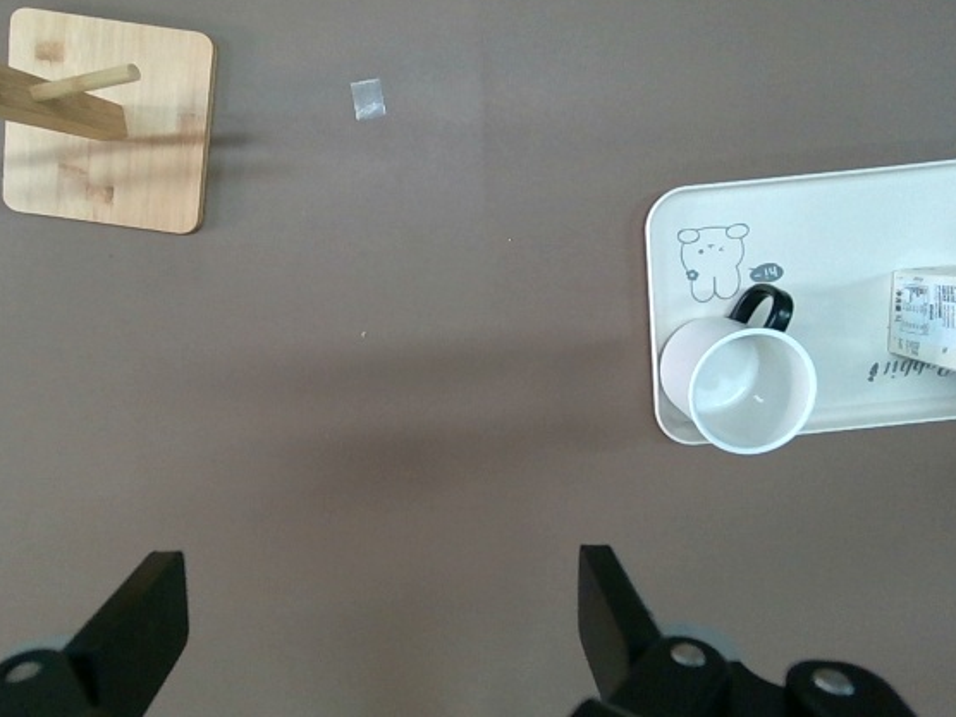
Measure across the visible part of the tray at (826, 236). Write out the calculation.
Real span: about 21.8 cm
Opposite edges: (803, 176), (826, 430)
Span in the image = sqrt((826 - 803)^2 + (430 - 176)^2) = 255 px
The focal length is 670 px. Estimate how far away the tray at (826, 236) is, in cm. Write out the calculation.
Distance = focal length * real span / span in the image = 670 * 21.8 / 255 = 57.3 cm
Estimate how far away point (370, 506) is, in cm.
58.5
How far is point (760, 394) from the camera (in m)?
0.561
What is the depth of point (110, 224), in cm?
54.6
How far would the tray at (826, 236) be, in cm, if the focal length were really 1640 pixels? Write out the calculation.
Distance = focal length * real span / span in the image = 1640 * 21.8 / 255 = 140.2 cm
